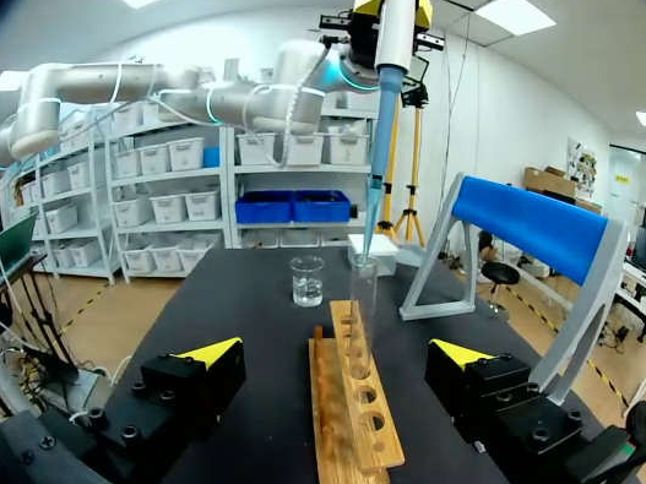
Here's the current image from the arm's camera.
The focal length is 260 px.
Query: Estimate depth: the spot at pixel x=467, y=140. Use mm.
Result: 2316 mm
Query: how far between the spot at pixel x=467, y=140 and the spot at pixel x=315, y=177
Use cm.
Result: 168.4 cm
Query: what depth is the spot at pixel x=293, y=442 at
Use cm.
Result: 22.1 cm
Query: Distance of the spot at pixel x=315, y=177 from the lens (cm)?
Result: 236.1 cm
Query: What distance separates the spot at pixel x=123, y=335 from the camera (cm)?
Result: 131.6 cm
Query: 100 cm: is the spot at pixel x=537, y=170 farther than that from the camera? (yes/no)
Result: yes
